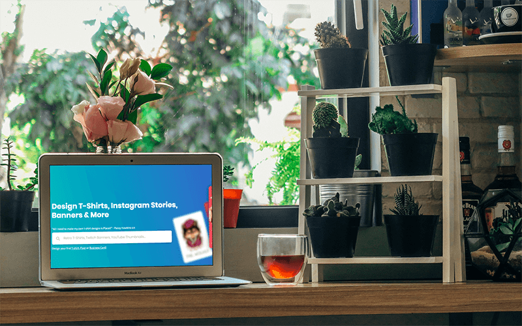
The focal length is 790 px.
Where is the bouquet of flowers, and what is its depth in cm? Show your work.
Location: (118, 100)
Edge pixels: (89, 140), (145, 60)
Size in the image = sqrt((145 - 89)^2 + (140 - 60)^2) = 98 px
Actual size ≈ 18.4 cm
Depth = focal length * actual size / size in the image = 790 * 18.4 / 98 = 148.3 cm
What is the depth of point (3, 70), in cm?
163.0
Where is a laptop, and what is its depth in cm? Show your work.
Location: (132, 222)
Edge pixels: (40, 218), (222, 223)
Size in the image = sqrt((222 - 40)^2 + (223 - 218)^2) = 182 px
Actual size ≈ 32.9 cm
Depth = focal length * actual size / size in the image = 790 * 32.9 / 182 = 142.8 cm
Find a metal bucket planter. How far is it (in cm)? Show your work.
Location: (356, 196)
Edge pixels: (321, 184), (381, 218)
Size in the image = sqrt((381 - 321)^2 + (218 - 184)^2) = 69 px
Actual size ≈ 13.7 cm
Depth = focal length * actual size / size in the image = 790 * 13.7 / 69 = 156.9 cm
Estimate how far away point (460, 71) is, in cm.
160.9
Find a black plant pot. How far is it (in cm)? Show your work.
Location: (409, 63)
Edge pixels: (385, 64), (434, 62)
Size in the image = sqrt((434 - 385)^2 + (64 - 62)^2) = 49 px
Actual size ≈ 8.9 cm
Depth = focal length * actual size / size in the image = 790 * 8.9 / 49 = 143.5 cm
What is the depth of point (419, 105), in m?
1.61
